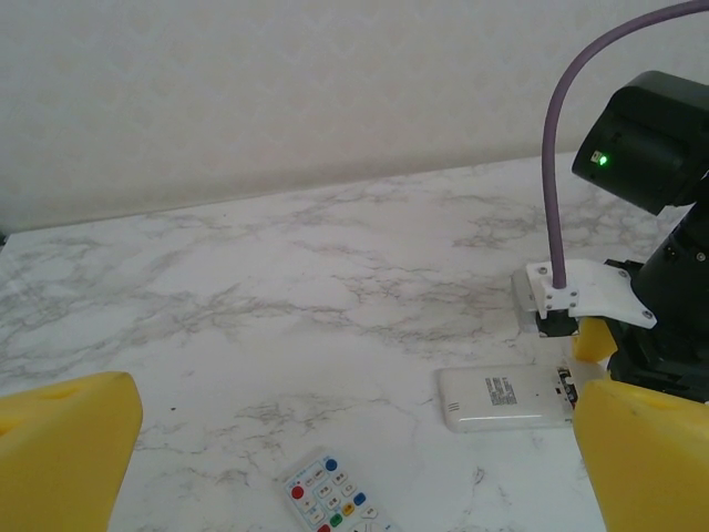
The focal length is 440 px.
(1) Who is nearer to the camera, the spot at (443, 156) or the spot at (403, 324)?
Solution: The spot at (403, 324)
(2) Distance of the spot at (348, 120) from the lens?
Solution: 59.1 centimetres
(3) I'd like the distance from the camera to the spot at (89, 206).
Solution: 59.8 centimetres
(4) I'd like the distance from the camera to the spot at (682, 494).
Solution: 6.5 centimetres
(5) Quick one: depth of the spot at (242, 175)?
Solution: 61.6 centimetres
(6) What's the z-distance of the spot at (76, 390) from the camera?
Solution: 8.1 centimetres
